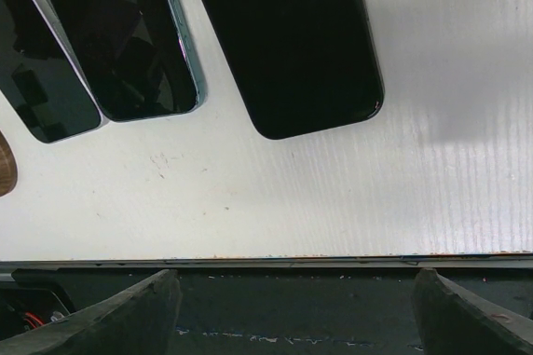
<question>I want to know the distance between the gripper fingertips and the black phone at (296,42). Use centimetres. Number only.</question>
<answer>11.2</answer>
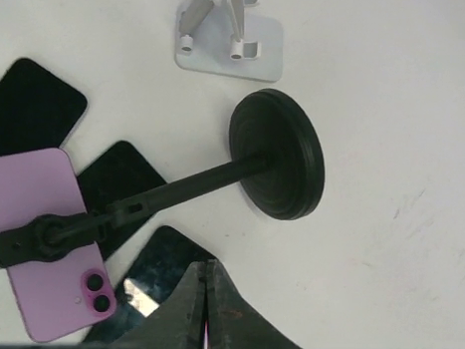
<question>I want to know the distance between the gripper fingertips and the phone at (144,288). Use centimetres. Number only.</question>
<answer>24.2</answer>
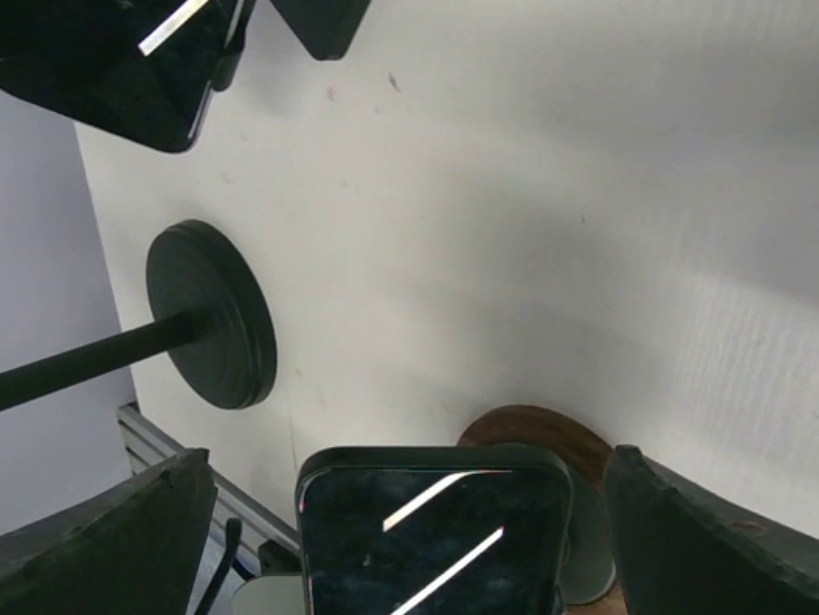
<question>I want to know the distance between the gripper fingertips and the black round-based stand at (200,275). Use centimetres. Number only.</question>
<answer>25.0</answer>
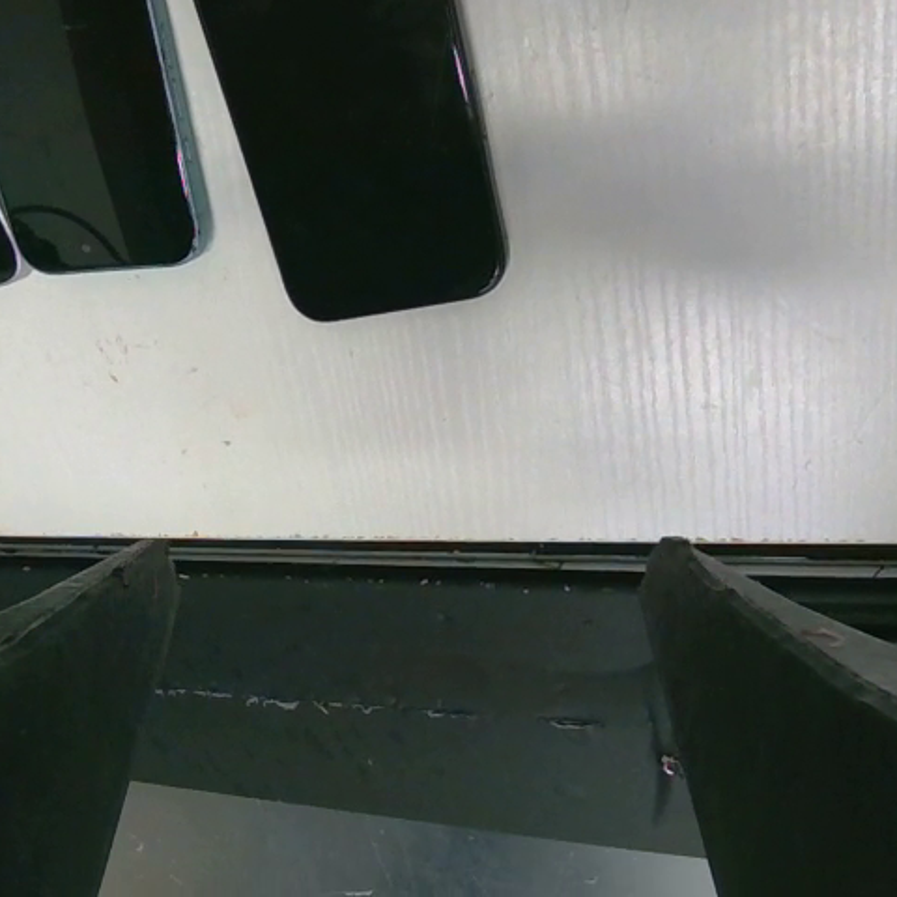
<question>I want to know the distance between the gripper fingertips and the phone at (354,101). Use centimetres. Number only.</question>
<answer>14.0</answer>
